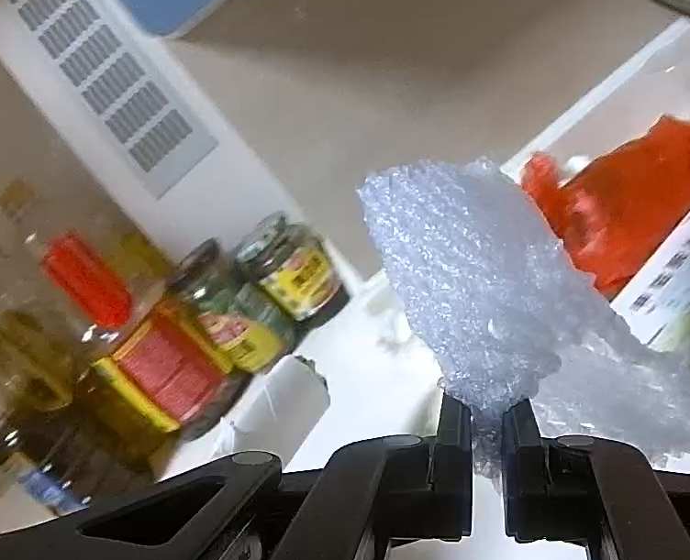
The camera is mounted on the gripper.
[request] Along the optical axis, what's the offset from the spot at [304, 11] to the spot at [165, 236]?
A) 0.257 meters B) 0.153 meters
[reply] A) 0.257 meters
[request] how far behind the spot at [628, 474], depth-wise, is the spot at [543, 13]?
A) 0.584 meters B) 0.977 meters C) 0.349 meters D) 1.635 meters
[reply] C) 0.349 meters
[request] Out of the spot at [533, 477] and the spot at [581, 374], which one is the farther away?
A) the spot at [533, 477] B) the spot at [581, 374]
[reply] B) the spot at [581, 374]
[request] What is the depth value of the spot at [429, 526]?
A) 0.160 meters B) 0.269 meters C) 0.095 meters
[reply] C) 0.095 meters
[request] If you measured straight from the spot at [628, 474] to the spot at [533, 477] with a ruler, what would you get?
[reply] 0.016 meters.
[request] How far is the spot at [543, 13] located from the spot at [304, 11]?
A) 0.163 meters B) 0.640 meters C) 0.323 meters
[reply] A) 0.163 meters
